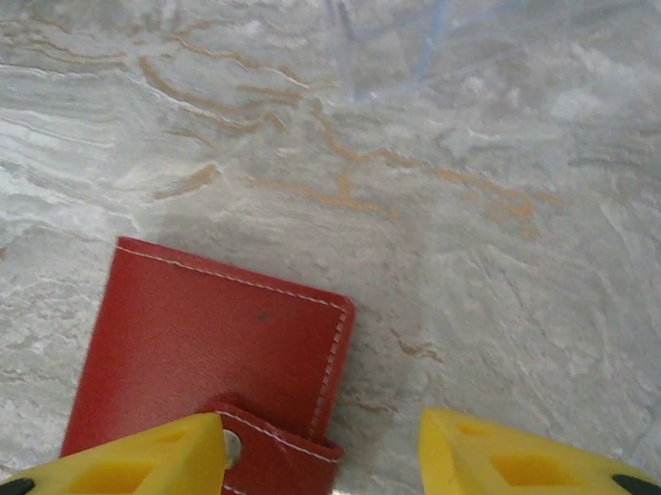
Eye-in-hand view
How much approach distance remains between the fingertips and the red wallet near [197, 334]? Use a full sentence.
Along the tool axis, the red wallet near [197, 334] sits beyond the tool tip by 35 millimetres.
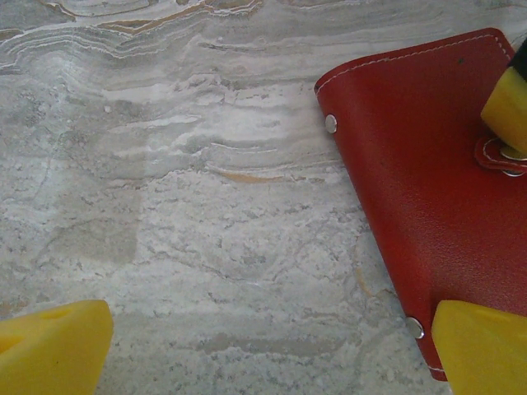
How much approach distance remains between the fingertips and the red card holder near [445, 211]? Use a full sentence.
Along the tool axis, the red card holder near [445, 211] sits beyond the tool tip by 21 millimetres.
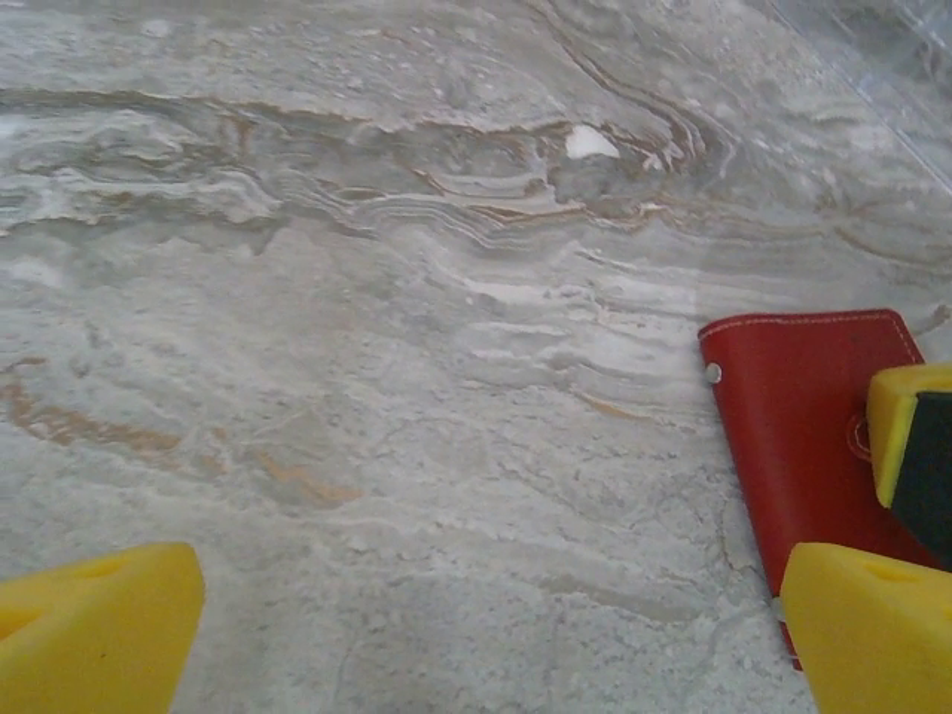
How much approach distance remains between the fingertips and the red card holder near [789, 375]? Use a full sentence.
Along the tool axis, the red card holder near [789, 375] sits beyond the tool tip by 96 millimetres.
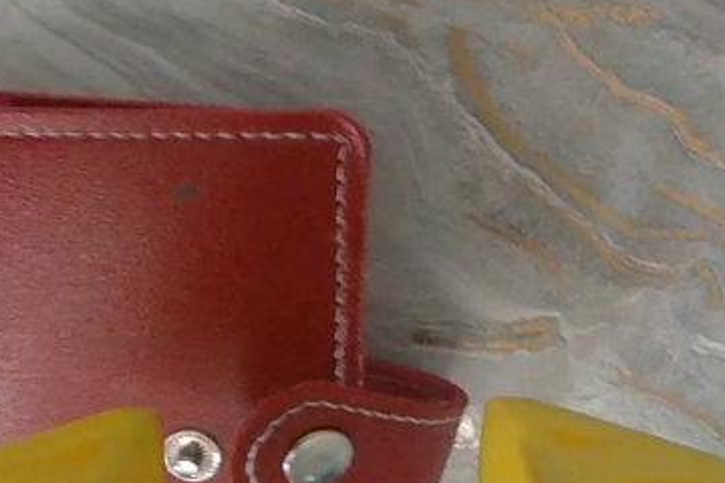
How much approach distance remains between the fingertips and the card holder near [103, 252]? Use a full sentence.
Along the tool axis, the card holder near [103, 252] sits beyond the tool tip by 24 millimetres.
